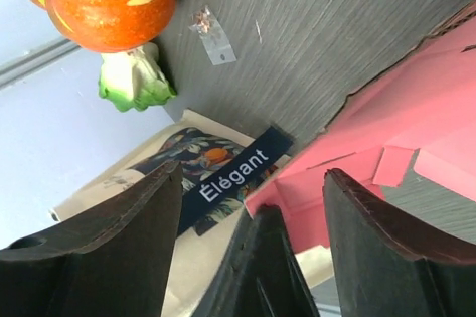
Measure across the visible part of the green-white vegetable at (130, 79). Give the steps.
True size ~ 10.5 cm
Endpoints: (98, 87), (162, 73)
Apparent size = sqrt((162 - 98)**2 + (87 - 73)**2) = 66 px
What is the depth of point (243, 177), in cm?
43.2
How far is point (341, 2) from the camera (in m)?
0.289
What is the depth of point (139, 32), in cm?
41.4
